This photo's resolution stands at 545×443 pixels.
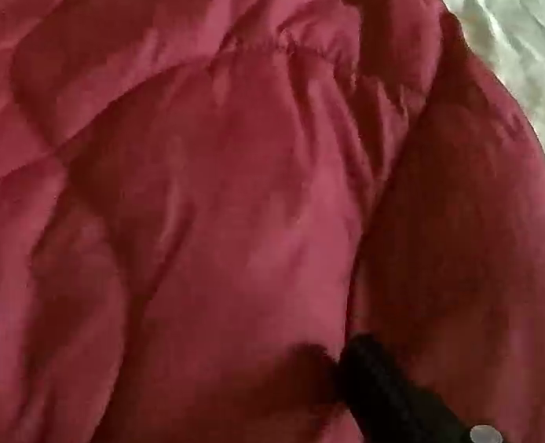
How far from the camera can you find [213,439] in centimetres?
10.6

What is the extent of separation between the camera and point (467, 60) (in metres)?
0.176

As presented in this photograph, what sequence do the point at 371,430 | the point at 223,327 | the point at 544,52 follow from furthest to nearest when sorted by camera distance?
the point at 544,52
the point at 223,327
the point at 371,430

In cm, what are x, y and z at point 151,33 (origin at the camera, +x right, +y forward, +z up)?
(-4.3, 16.9, 7.1)

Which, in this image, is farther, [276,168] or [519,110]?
[519,110]

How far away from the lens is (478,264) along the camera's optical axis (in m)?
0.129

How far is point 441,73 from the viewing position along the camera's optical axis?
0.574ft

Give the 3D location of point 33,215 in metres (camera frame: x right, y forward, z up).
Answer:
(-0.072, 0.133, 0.001)

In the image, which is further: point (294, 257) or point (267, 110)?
point (267, 110)

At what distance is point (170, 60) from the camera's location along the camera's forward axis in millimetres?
166

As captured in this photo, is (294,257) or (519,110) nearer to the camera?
(294,257)

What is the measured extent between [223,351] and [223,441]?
0.022m

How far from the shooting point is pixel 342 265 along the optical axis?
0.138 meters

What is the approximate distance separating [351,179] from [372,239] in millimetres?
20

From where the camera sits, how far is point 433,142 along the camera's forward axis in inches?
6.14

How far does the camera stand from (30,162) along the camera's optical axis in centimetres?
14.6

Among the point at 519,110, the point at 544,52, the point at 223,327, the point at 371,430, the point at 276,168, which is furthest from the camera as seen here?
the point at 544,52

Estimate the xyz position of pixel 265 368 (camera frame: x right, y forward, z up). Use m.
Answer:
(-0.001, 0.115, -0.036)

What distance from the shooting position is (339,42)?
0.185 metres

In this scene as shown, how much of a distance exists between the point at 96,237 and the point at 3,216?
3.3 centimetres

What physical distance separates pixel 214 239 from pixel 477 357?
0.078 metres

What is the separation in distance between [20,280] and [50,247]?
13 millimetres
